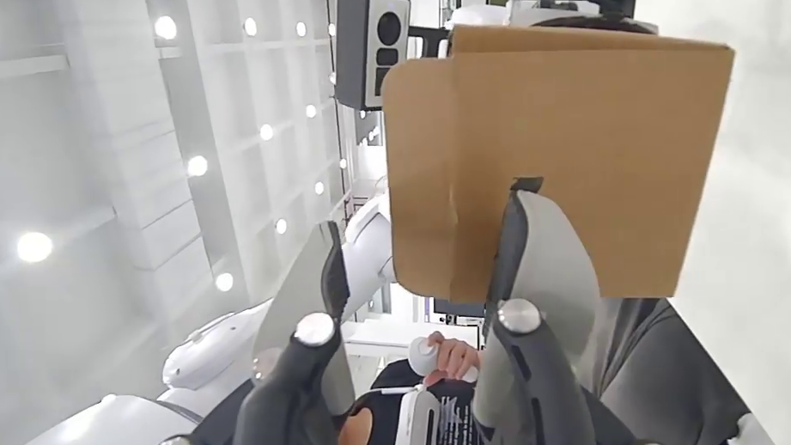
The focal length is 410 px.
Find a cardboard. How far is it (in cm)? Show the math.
Location: (614, 118)
Edges: (387, 164), (708, 164)
Size in pixels = 708 - 387 = 321 px
True size: about 9.7 cm
Depth = focal length * true size / size in pixels = 410 * 9.7 / 321 = 12.4 cm
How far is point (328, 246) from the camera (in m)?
0.106
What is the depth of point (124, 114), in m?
3.527
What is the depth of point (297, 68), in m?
5.482
